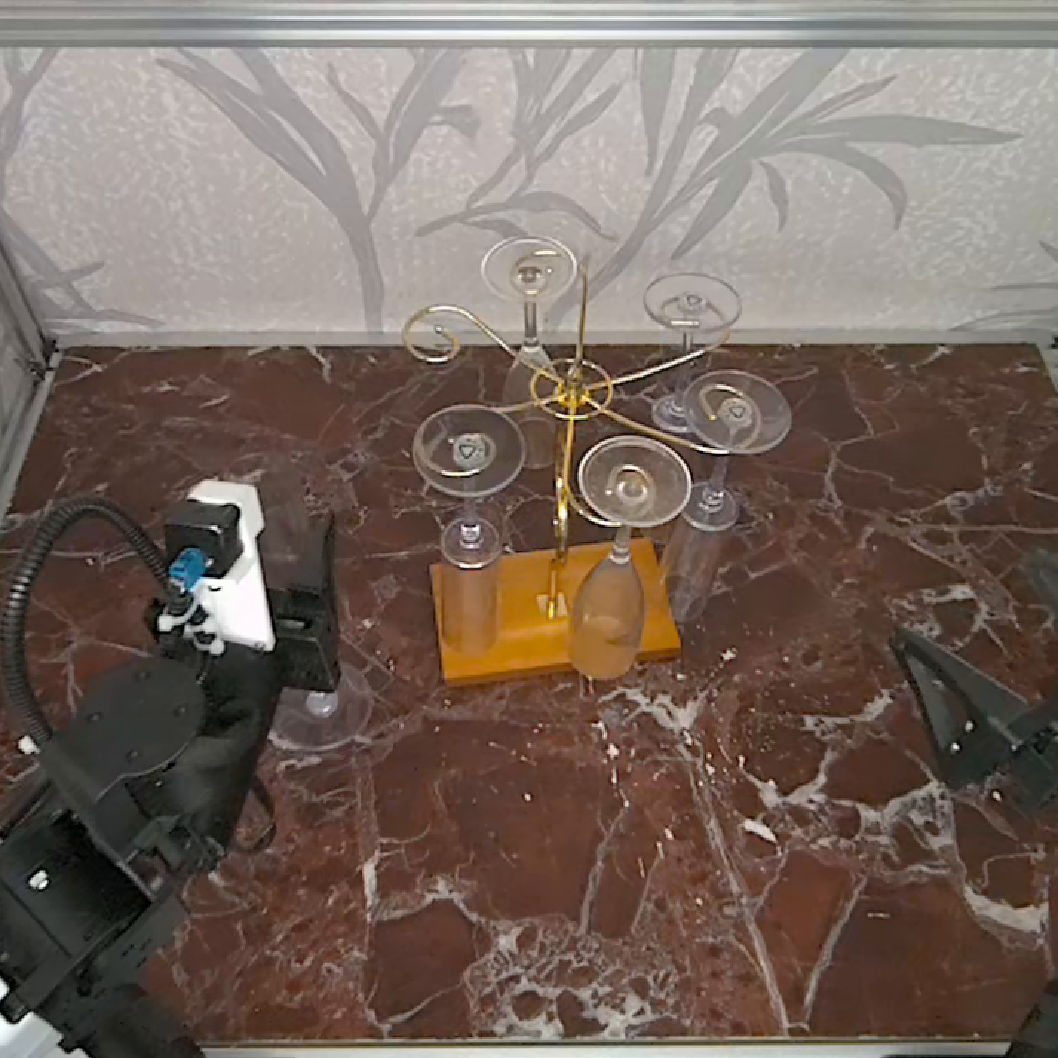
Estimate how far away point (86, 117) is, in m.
1.06
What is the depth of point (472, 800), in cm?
90.4
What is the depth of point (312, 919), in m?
0.84
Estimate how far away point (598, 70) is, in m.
1.04
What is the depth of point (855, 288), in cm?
124.3
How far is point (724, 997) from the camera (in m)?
0.81
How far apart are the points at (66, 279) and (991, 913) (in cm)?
108.5
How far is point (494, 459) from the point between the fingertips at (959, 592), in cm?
28.4
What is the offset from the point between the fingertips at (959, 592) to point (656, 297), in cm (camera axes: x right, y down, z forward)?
-13.0, -18.5, 22.5
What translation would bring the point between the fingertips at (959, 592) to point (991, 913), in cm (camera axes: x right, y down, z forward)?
13.6, 28.7, 26.8
